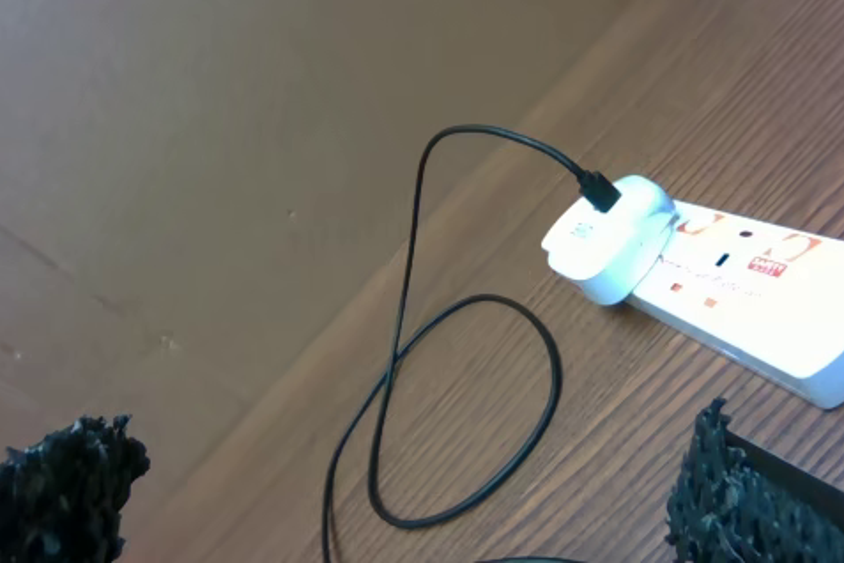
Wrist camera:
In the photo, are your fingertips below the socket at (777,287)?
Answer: yes
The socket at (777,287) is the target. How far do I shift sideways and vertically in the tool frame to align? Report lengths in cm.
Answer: right by 15.6 centimetres, down by 4.7 centimetres
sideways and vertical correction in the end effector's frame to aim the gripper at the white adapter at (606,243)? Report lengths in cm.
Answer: right by 10.1 centimetres, down by 5.4 centimetres
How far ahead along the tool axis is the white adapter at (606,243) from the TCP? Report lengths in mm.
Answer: 200 millimetres
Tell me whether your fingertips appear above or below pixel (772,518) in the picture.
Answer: above
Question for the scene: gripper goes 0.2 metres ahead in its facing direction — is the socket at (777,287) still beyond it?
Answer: no
